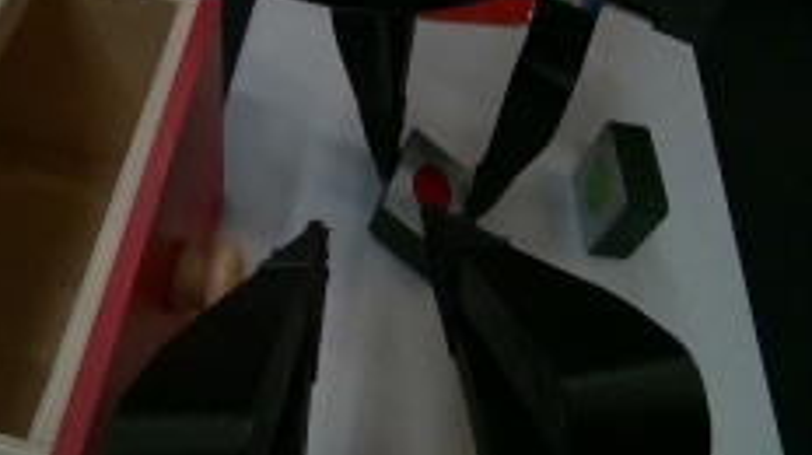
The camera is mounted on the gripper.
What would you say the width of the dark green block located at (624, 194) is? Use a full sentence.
Measured across, the dark green block located at (624, 194) comes to 3.8 centimeters.

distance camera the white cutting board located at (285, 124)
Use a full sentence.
The range from the camera to the white cutting board located at (285, 124) is 26.9 centimeters.

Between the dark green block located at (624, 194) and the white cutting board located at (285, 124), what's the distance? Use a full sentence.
distance from the dark green block located at (624, 194) to the white cutting board located at (285, 124) is roughly 15.9 centimeters

